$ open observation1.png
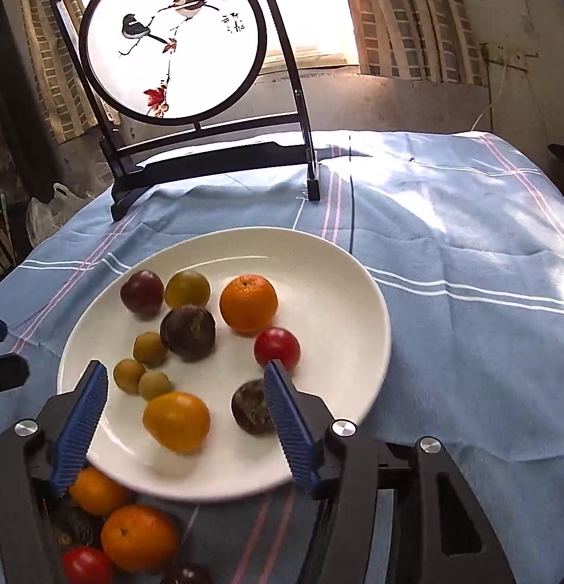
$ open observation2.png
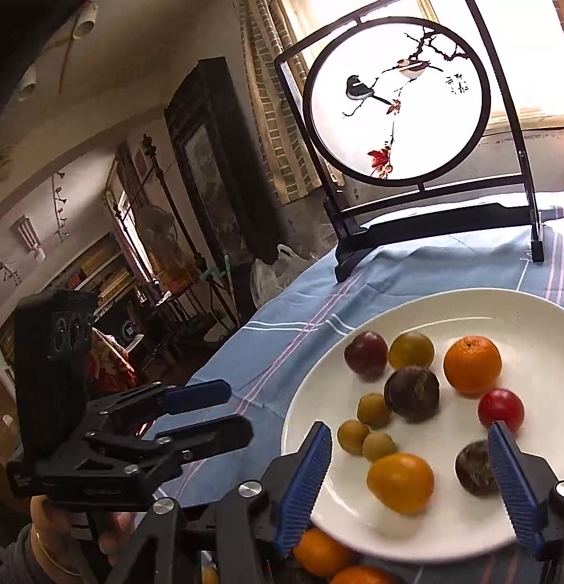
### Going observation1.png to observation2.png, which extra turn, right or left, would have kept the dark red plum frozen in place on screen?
Right.

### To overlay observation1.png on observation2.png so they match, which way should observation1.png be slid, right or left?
Right.

